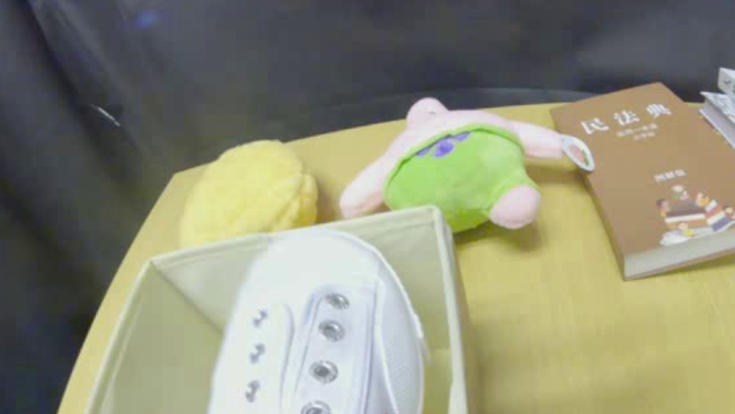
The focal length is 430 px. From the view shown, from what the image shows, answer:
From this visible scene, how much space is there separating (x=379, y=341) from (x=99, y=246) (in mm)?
800

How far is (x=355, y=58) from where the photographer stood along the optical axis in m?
0.71

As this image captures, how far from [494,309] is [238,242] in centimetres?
22.1

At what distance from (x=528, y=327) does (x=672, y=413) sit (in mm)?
149

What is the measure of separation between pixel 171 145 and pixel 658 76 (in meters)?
0.94

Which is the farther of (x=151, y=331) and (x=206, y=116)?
(x=206, y=116)

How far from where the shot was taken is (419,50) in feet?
2.26

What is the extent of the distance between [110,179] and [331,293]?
2.659 feet

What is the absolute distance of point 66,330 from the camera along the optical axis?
62.6cm

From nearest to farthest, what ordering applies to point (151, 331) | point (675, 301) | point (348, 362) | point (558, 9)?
point (348, 362) < point (151, 331) < point (675, 301) < point (558, 9)

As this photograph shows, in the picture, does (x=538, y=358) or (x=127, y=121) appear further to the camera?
(x=127, y=121)

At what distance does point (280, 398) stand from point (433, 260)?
132mm

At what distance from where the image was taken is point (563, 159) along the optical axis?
447 millimetres

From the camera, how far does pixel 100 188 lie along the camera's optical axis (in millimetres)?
759

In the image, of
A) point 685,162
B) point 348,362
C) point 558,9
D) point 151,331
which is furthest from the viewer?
point 558,9

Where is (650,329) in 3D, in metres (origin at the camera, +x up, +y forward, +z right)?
(-0.100, 0.289, 0.237)

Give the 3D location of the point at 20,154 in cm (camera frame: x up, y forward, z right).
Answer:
(16.4, 59.9, -62.2)

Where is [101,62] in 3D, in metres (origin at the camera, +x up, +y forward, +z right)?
(0.368, 0.693, -0.505)

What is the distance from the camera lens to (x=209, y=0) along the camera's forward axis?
64.2 centimetres

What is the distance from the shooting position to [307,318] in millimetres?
154

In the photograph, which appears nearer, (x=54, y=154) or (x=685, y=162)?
(x=685, y=162)

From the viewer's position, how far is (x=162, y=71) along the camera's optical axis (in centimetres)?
72.7

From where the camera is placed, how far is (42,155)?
0.64 m
